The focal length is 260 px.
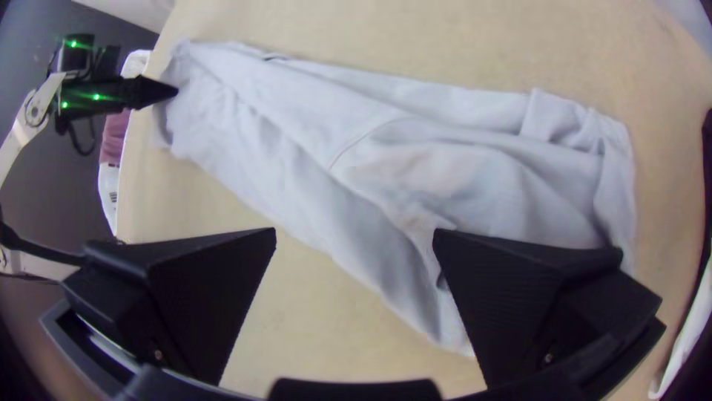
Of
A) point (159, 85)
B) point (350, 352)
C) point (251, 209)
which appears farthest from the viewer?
point (159, 85)

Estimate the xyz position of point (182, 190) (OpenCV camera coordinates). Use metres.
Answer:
(-0.237, 0.027, 0.286)

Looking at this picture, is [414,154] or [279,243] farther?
[279,243]

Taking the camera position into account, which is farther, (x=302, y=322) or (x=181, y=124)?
(x=181, y=124)

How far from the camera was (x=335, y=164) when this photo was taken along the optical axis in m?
0.153

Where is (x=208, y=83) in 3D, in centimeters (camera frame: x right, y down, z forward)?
(-17.2, -10.1, 24.8)

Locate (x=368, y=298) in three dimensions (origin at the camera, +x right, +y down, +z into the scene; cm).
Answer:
(0.9, 9.8, 17.7)

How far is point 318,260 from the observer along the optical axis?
0.196 metres

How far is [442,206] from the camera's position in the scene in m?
0.129

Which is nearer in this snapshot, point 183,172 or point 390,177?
point 390,177

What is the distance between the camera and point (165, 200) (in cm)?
31.0

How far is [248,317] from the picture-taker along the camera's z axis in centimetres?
22.6

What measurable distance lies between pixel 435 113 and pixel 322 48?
119 mm

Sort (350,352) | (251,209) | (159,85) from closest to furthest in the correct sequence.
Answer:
(350,352)
(251,209)
(159,85)

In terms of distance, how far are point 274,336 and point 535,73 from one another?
32.9 cm

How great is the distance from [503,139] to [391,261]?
0.299 ft

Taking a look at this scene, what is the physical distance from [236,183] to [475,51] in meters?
0.241

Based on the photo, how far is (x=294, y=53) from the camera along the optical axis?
0.728 ft

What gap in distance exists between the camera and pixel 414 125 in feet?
0.450

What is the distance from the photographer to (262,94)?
0.670 feet

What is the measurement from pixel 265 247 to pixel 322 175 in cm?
7.3

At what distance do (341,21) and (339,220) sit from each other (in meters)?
0.174

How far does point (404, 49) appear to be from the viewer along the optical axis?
0.590 ft
